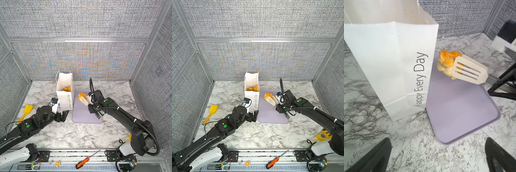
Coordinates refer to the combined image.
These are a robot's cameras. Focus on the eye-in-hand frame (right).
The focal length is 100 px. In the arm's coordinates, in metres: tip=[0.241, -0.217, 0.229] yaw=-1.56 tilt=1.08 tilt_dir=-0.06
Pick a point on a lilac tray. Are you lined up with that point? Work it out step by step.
Lilac tray: pixel (459, 107)
Spot straight below the gripper: (424, 155)
Error right in the picture ~ 0.120 m
Error up in the picture ~ 0.143 m
Picture right, in the arm's axes = (cos(yaw), sin(yaw)) = (cos(-1.56), sin(-1.56)) = (0.011, -1.000)
Picture up, in the arm's axes = (-sin(yaw), cos(yaw)) = (1.000, 0.011)
Move = error right * picture right + error up * picture up = 0.120 * (0.011, -1.000) + 0.143 * (1.000, 0.011) = (0.144, -0.118) m
Target = tip + move = (0.241, -0.217) + (0.144, -0.118) = (0.385, -0.335) m
Length of the move = sqrt(0.144**2 + (-0.118)**2) = 0.186 m
Lined up (within 0.02 m)? 0.186 >= 0.02, so no
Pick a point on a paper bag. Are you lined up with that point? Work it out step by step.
Paper bag: pixel (392, 59)
Spot straight below the gripper: (424, 155)
Error right in the picture ~ -0.068 m
Error up in the picture ~ 0.107 m
Picture right, in the arm's axes = (cos(yaw), sin(yaw)) = (cos(-1.56), sin(-1.56)) = (0.011, -1.000)
Picture up, in the arm's axes = (-sin(yaw), cos(yaw)) = (1.000, 0.011)
Move = error right * picture right + error up * picture up = -0.068 * (0.011, -1.000) + 0.107 * (1.000, 0.011) = (0.106, 0.069) m
Target = tip + move = (0.241, -0.217) + (0.106, 0.069) = (0.347, -0.148) m
Length of the move = sqrt(0.106**2 + 0.069**2) = 0.126 m
Lined up (within 0.02 m)? 0.126 >= 0.02, so no
